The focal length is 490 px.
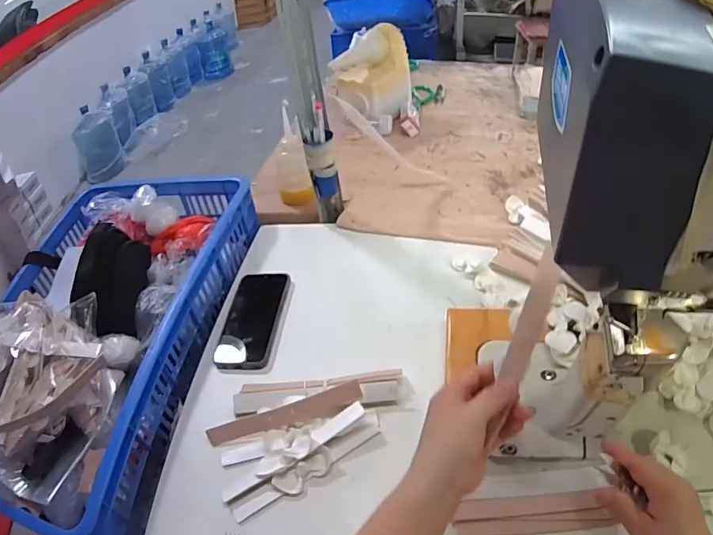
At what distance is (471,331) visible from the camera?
534 millimetres

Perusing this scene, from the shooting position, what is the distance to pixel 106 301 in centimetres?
63.5

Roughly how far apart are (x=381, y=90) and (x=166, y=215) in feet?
1.568

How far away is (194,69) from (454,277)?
3.437m

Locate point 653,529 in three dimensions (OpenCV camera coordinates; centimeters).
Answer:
(21.8, 19.6, 27.5)

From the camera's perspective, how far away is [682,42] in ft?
0.432

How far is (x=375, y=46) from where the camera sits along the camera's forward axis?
0.896 metres

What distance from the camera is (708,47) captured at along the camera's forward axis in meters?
0.130

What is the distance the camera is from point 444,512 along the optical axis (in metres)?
0.327

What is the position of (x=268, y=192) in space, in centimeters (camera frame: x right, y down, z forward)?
(-16.4, -13.7, 87.6)

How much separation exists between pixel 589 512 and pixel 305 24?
0.669m

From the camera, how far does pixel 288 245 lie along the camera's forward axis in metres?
0.737

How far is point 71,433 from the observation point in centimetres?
53.2

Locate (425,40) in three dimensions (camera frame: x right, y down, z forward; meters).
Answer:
(0.340, -1.322, 2.586)

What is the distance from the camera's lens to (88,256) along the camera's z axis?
0.657m
